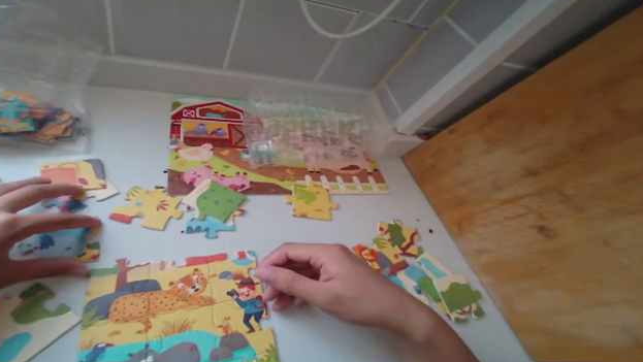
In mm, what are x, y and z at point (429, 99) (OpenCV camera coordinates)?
(146, -148, 446)

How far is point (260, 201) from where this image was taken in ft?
1.30

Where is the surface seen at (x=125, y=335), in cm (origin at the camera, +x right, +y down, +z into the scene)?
(-16.2, 16.9, 26.5)

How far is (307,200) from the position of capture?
1.395 ft

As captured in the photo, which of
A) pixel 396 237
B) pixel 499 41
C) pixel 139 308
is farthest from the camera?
pixel 396 237

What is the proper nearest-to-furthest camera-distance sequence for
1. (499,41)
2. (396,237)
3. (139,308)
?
(139,308) → (499,41) → (396,237)

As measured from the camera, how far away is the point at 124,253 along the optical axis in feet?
0.99

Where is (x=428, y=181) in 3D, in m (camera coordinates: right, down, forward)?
(0.160, -0.002, 0.518)

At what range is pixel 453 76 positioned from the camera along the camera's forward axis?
41.1 centimetres

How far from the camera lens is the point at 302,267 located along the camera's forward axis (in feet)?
1.05

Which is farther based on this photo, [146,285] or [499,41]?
[499,41]

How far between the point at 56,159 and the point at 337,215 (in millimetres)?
350

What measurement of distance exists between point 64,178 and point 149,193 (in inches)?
3.45

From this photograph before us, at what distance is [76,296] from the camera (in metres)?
0.27

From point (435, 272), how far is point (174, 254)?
308mm

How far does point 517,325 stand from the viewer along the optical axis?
1.388 ft

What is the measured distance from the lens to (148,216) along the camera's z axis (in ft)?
1.09

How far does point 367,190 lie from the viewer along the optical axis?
0.48 metres

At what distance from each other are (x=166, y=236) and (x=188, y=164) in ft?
0.40

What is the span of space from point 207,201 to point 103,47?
30.1 cm

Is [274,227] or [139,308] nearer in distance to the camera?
[139,308]

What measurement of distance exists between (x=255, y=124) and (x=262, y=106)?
0.04 metres

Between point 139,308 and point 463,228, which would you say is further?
point 463,228
